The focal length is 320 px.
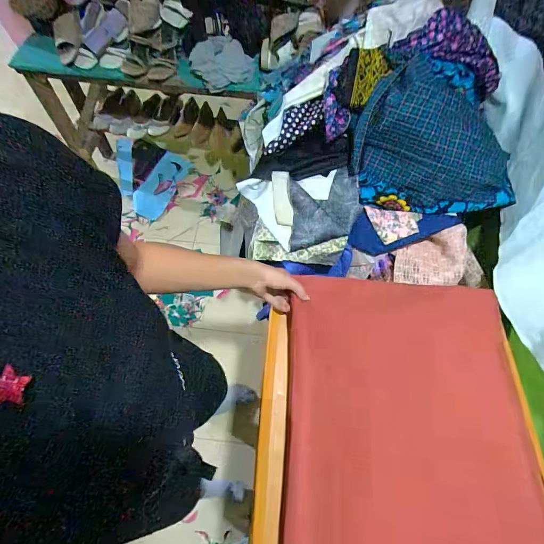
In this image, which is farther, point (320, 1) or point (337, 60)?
point (320, 1)

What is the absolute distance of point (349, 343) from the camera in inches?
29.42

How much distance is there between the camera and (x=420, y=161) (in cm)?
78.4

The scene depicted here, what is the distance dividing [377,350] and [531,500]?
36.4 centimetres

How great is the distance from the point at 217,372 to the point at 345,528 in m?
0.48

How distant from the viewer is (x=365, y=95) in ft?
2.58

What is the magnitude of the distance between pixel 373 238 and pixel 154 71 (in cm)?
94.1

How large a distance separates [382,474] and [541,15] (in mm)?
1177

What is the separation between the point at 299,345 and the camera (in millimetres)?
758

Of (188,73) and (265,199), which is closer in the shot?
(265,199)

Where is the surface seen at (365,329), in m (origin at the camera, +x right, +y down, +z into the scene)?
(0.210, 0.130, 0.729)

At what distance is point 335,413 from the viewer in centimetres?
75.3

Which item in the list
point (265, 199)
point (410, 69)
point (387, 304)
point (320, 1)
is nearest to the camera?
point (387, 304)

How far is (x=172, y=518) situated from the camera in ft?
2.41

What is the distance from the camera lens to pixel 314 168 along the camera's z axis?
86.6 cm

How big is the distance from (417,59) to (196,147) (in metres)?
1.19

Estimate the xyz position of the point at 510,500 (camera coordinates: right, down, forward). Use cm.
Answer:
(44.2, 42.3, 60.0)

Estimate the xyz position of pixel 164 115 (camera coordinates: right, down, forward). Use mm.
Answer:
(-513, -747, 1549)

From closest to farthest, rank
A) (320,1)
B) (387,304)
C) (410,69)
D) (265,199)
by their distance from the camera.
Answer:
(387,304) < (410,69) < (265,199) < (320,1)

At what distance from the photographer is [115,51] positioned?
111.3 centimetres

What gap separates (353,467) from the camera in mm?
704

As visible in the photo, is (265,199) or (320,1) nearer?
(265,199)

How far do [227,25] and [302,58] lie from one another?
1.271ft
